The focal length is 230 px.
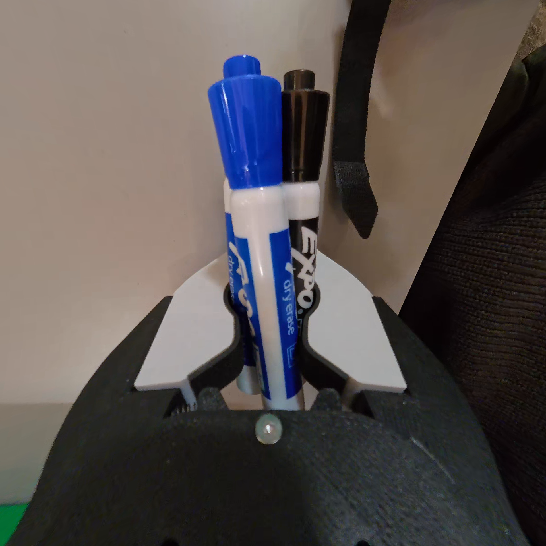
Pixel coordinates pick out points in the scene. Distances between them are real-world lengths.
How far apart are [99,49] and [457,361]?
1.020ft

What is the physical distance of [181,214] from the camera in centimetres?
13.3

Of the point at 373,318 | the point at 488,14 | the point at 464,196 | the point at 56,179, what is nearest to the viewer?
the point at 373,318

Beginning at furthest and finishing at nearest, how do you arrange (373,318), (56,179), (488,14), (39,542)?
(488,14) → (56,179) → (373,318) → (39,542)

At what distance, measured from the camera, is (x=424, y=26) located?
133 millimetres

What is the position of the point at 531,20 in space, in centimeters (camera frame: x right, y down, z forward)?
(16.2, -15.8, 14.3)

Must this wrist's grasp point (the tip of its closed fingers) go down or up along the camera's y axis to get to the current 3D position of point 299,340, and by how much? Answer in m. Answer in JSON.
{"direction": "down", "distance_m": 0.035}

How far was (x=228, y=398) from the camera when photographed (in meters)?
0.17

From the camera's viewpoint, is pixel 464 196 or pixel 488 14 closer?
pixel 488 14

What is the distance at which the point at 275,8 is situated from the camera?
0.383 feet

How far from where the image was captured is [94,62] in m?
0.11

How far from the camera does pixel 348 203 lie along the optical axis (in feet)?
0.47

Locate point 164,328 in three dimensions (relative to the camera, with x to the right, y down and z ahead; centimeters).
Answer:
(-3.7, 1.9, 7.9)

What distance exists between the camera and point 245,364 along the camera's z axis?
96mm

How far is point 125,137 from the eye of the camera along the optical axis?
0.387 feet

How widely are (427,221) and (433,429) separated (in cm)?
15.4

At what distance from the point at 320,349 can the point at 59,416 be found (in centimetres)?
18.5

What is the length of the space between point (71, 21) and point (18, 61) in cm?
3.0

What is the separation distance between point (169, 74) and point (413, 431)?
17.2 centimetres

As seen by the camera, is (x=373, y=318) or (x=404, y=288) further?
(x=404, y=288)

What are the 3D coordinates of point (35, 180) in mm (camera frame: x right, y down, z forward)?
(-119, -46, 115)

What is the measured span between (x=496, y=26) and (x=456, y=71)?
0.112ft

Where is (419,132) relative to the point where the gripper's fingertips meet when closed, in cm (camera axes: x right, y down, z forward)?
(9.6, -8.2, 0.4)

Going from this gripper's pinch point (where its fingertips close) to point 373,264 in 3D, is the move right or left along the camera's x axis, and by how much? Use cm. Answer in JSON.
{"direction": "right", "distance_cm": 7.5}

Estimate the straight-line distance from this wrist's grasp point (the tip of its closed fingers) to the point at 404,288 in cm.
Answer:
11.0

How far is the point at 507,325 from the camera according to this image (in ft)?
0.55

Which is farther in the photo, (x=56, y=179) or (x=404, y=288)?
(x=404, y=288)
